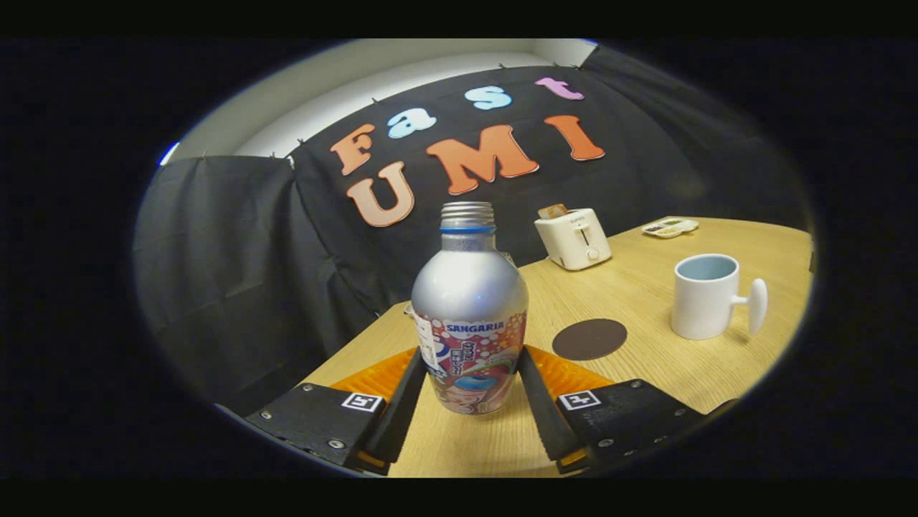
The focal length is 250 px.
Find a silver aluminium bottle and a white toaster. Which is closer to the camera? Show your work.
Silver aluminium bottle: at (470, 301), depth ≈ 10.2 cm
White toaster: at (574, 238), depth ≈ 44.0 cm
Depths: 10.2 < 44.0
Closer to the camera: silver aluminium bottle
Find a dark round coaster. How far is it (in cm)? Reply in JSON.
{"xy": [589, 339], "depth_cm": 22.1}
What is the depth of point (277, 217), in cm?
76.8
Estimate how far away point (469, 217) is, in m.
0.107
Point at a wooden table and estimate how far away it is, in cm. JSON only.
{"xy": [645, 287], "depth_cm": 26.2}
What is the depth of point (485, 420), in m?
0.163
